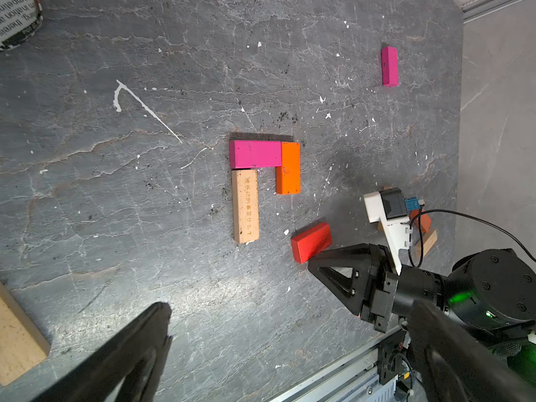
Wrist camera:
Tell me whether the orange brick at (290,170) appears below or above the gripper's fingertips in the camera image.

Above.

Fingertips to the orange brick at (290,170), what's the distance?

22.0cm.

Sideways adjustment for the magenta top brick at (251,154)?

Left 4.3cm.

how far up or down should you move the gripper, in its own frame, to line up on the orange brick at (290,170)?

Down 4.2cm.

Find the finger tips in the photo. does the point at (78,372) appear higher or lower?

Lower.

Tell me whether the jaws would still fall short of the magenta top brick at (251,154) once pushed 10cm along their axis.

Yep.

